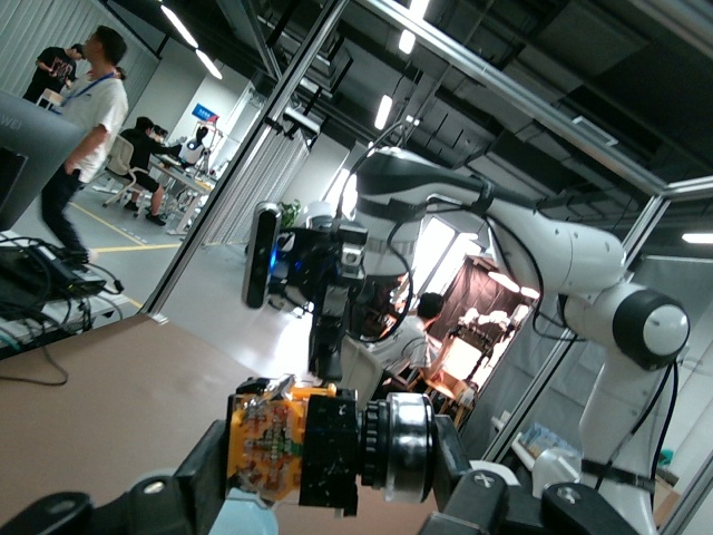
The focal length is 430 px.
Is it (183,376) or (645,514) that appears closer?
(645,514)

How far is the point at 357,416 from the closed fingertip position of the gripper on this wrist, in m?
0.023

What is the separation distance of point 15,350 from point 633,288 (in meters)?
1.075

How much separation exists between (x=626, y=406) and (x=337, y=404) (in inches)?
23.51

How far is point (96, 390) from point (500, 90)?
126.8 centimetres

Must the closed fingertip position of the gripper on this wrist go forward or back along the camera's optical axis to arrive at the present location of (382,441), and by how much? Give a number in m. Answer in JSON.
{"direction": "back", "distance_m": 0.020}

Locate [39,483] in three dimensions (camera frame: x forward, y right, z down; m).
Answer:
(0.592, -0.442, 0.291)

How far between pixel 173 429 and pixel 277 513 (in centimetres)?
26.5

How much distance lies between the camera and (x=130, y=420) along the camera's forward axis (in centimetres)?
81.5

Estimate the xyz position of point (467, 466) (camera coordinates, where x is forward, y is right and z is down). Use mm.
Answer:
(120, 30, 54)

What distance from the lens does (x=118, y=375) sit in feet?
3.063

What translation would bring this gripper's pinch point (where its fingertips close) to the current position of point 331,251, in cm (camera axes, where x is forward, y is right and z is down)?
(25.1, -1.7, -8.2)

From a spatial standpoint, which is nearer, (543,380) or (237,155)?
(237,155)

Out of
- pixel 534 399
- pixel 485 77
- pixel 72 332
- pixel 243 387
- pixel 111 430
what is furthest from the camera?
pixel 534 399

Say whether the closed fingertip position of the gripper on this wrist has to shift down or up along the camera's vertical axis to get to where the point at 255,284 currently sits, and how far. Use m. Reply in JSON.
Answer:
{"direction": "up", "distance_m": 0.051}

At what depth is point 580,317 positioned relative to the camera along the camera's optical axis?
0.612 metres

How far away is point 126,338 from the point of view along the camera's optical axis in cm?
109.8

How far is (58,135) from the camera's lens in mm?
963

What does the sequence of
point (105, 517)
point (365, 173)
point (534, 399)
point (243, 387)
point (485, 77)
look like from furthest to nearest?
point (534, 399) > point (485, 77) > point (365, 173) > point (243, 387) > point (105, 517)

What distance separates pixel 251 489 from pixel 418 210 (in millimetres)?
406

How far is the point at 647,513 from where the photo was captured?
560mm

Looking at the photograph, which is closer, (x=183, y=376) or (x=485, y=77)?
(x=183, y=376)

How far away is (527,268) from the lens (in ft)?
1.855

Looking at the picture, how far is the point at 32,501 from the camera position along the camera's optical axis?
564mm

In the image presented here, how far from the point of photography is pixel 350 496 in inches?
5.42

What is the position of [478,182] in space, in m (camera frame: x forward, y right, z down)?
(0.518, 0.142, -0.108)
